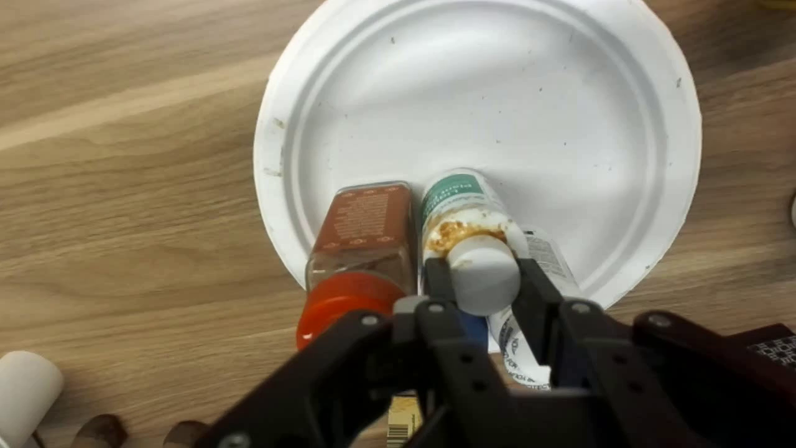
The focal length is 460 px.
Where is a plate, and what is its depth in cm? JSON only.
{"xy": [485, 111], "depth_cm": 23.0}
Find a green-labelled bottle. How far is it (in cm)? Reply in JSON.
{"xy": [470, 228], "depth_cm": 17.2}
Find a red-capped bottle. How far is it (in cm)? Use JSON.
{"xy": [361, 259], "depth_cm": 17.9}
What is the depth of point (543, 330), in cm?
13.8
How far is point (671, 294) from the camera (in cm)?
27.7
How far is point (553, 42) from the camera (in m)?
0.212
